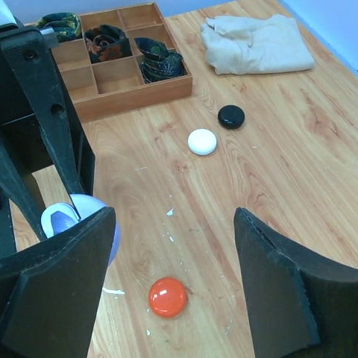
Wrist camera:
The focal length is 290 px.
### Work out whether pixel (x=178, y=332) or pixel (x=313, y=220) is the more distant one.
pixel (x=313, y=220)

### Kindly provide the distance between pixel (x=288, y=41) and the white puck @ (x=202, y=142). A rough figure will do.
33 centimeters

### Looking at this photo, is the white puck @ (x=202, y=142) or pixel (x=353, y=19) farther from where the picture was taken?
pixel (x=353, y=19)

